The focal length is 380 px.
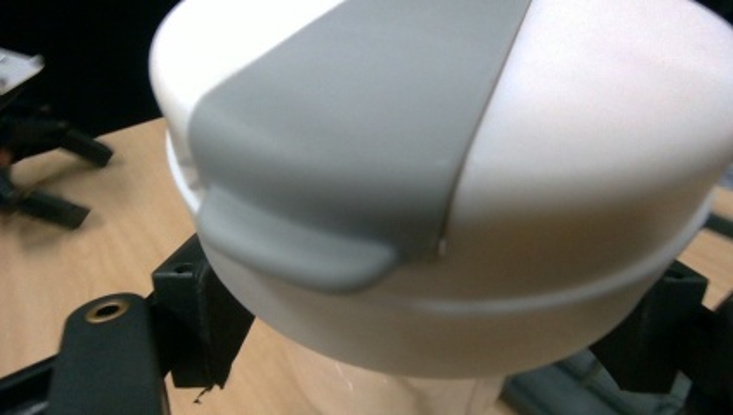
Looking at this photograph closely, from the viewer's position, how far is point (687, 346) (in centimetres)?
7.0

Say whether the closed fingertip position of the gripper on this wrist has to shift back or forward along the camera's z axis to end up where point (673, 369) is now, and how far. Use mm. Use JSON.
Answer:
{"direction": "back", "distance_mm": 39}

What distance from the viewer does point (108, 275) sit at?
0.27 metres

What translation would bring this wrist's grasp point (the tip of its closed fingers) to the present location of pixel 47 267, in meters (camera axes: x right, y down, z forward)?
(-0.248, 0.036, 0.168)

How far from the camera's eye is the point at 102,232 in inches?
12.12

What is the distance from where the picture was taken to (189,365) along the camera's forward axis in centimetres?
7.3

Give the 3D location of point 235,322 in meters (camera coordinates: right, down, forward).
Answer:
(-0.028, 0.025, 0.081)

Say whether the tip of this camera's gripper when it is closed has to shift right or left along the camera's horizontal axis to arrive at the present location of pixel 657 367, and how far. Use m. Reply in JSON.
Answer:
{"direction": "right", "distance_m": 0.049}

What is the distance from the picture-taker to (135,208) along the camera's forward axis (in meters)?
0.33

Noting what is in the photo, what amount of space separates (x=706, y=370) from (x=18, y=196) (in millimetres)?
384

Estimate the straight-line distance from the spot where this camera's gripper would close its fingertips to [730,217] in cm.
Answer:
37.1

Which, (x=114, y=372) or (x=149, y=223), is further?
(x=149, y=223)

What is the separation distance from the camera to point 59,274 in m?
0.28

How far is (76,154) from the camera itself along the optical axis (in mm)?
361

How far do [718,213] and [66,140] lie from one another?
59.5 cm

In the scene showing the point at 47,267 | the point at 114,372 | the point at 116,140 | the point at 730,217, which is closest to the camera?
the point at 114,372

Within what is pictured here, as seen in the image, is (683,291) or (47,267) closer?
(683,291)

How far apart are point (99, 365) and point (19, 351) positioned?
10.04 inches

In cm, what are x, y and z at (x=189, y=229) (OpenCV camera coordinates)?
(-14.6, 1.7, 31.0)

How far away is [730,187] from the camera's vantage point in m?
0.35

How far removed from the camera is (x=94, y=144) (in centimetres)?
36.8

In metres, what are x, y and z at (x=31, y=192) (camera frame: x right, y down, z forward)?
(-0.254, -0.012, 0.283)

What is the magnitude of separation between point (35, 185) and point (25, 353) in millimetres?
200

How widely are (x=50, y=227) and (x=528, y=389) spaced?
377 mm

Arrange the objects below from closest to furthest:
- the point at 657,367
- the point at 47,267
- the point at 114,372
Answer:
the point at 114,372, the point at 657,367, the point at 47,267

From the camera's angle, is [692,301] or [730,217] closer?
[692,301]

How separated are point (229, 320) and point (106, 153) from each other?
15.12 inches
